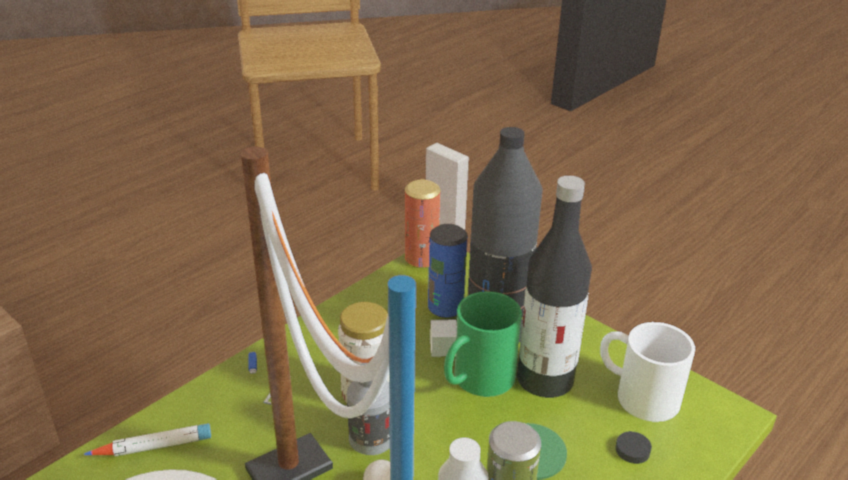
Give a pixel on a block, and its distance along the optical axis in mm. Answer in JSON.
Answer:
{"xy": [442, 336], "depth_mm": 1140}

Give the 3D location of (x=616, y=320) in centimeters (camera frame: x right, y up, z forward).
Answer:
(54.4, -22.7, 239.0)

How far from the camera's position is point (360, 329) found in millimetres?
1001

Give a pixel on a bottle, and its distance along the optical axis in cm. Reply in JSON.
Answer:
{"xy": [555, 300], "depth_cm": 100.6}

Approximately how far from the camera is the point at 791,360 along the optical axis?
2.263 meters

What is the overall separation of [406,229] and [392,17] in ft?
10.818

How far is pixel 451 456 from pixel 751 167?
262.0 cm

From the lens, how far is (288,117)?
3.416 m

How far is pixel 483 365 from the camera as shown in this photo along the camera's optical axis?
1066mm

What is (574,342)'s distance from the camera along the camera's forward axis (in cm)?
105.4

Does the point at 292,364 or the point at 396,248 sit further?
the point at 396,248

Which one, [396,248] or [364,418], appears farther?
[396,248]

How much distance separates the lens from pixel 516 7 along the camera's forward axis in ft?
14.843

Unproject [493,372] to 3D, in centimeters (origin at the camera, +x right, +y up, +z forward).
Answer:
(8.8, -16.8, 107.3)

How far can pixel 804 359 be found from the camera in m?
2.267

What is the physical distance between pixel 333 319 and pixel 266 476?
0.302m

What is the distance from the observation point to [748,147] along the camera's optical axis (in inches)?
128.44

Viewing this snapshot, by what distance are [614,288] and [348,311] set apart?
1624 millimetres

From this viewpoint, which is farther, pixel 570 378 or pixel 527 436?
pixel 570 378
